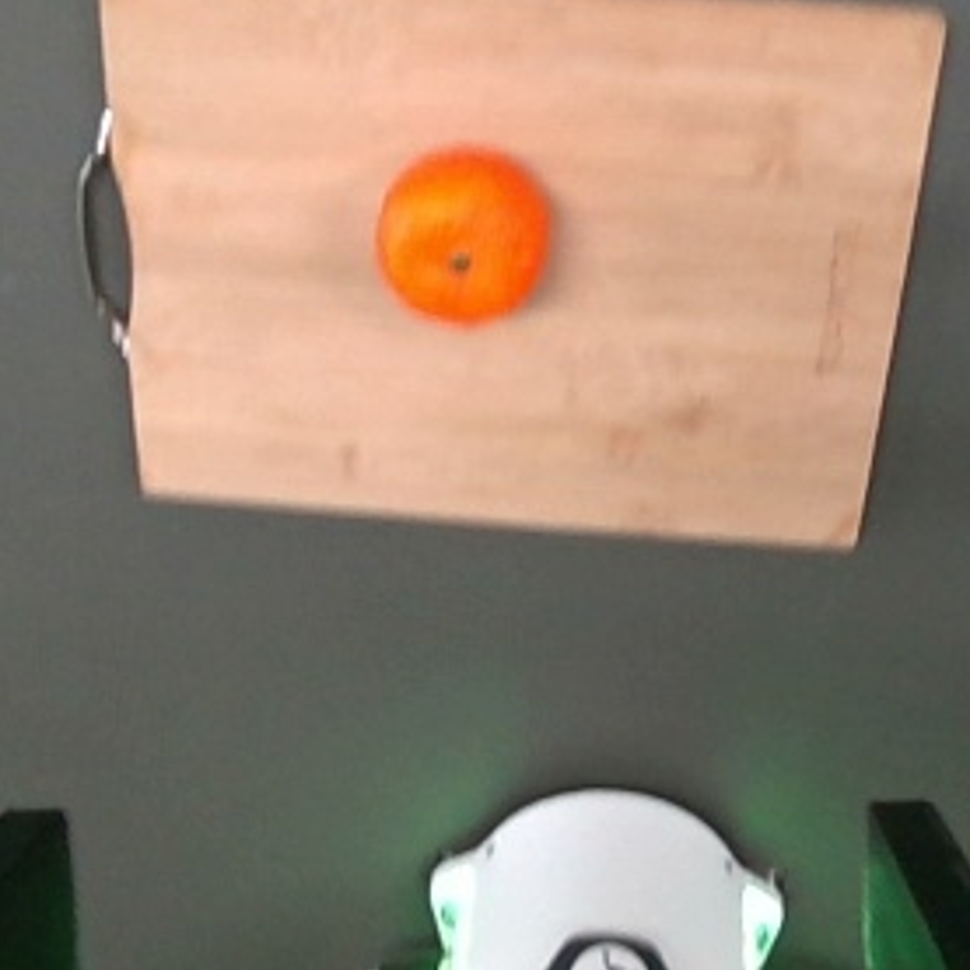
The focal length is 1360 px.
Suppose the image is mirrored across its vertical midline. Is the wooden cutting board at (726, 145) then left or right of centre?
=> left
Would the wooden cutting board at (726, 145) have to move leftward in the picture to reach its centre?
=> yes
